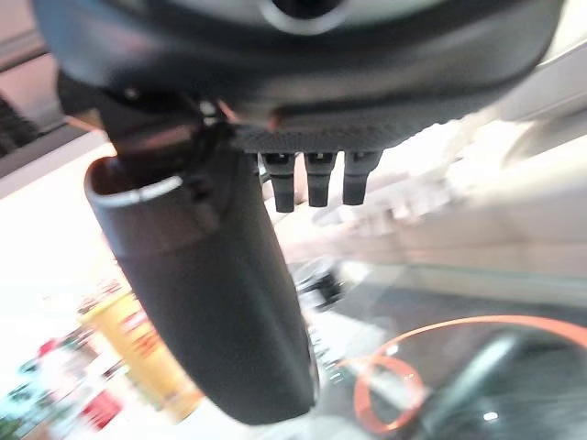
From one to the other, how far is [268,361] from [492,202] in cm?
51.0

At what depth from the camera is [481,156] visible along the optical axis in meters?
0.509

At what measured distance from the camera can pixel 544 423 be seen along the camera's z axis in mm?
158

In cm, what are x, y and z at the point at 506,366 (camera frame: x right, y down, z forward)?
(16.0, 10.3, 20.4)

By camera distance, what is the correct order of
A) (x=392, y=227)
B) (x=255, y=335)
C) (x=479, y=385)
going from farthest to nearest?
(x=392, y=227)
(x=479, y=385)
(x=255, y=335)

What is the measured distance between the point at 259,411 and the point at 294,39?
9.7cm

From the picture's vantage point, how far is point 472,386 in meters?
0.208

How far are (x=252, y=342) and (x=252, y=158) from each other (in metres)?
0.048

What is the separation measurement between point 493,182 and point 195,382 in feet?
1.748

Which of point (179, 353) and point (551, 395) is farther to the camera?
point (551, 395)

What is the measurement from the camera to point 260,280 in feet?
0.221

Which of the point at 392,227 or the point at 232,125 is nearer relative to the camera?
the point at 232,125

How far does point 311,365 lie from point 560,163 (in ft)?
1.559

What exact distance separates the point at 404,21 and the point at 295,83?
0.018m

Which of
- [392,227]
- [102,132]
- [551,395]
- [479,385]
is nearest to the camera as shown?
[102,132]

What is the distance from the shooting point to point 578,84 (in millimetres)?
359

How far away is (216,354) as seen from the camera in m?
0.072

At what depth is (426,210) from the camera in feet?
1.586

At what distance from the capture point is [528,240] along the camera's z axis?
0.438 meters

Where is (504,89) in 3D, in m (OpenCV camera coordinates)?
(0.041, -0.026, 0.052)

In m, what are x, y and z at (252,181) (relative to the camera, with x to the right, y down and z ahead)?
(-0.009, -0.011, 0.065)

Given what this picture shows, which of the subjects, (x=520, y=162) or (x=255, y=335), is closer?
(x=255, y=335)

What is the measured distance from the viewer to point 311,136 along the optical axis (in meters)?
0.064
